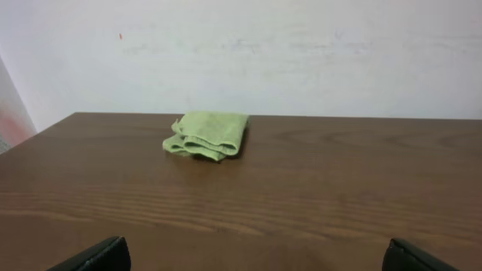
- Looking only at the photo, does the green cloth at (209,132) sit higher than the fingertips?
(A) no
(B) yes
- (B)
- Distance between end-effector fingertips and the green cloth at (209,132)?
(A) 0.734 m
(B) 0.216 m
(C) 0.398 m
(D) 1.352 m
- (C)
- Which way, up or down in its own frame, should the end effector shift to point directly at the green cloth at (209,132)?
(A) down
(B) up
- (A)
